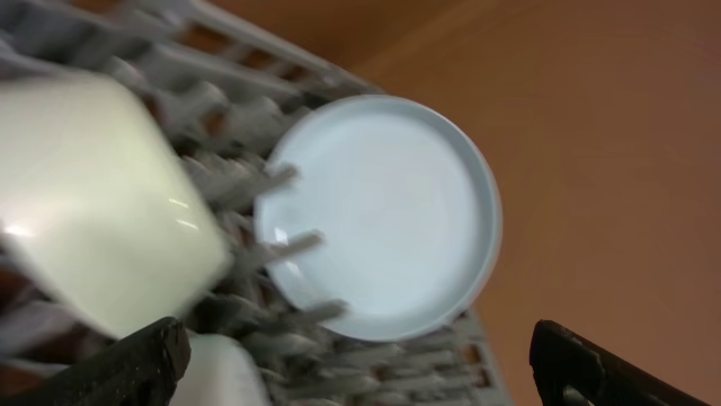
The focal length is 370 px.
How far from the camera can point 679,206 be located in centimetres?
38.0

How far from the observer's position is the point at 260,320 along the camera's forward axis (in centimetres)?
28.1

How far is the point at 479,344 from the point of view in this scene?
478 millimetres

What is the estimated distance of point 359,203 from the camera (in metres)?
0.30

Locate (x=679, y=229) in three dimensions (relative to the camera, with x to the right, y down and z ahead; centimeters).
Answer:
(34.1, 2.9, 38.1)

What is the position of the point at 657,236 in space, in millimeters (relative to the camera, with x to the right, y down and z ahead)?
(324, 37, 390)

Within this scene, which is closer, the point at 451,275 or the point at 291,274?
the point at 451,275

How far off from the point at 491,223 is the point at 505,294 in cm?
23.8

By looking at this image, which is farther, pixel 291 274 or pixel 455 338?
pixel 455 338

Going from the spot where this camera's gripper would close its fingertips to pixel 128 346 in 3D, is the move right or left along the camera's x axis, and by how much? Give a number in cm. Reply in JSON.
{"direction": "left", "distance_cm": 4.6}

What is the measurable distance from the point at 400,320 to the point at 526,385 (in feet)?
0.97

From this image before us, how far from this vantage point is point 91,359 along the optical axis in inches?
2.65

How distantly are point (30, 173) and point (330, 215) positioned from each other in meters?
0.21

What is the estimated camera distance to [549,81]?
42.1 centimetres

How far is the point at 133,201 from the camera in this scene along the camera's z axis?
122 millimetres

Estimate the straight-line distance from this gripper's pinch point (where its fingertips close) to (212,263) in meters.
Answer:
0.08

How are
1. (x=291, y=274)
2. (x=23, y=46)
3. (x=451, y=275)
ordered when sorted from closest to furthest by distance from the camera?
(x=23, y=46)
(x=451, y=275)
(x=291, y=274)

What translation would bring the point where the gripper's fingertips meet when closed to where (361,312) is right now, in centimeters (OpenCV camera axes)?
(0.3, 5.1, 18.8)

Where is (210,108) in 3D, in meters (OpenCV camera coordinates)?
(-0.092, -0.058, 0.228)

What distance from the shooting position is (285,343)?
0.788ft

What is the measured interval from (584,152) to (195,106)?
40.4cm

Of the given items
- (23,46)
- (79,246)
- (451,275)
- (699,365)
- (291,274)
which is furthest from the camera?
(699,365)

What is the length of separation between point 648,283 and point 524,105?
240mm

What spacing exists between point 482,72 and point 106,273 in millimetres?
450

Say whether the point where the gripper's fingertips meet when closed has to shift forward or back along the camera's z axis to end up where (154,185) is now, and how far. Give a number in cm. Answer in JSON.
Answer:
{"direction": "forward", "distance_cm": 3.1}

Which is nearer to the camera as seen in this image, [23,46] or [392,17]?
[23,46]

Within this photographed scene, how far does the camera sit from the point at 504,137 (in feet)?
1.47
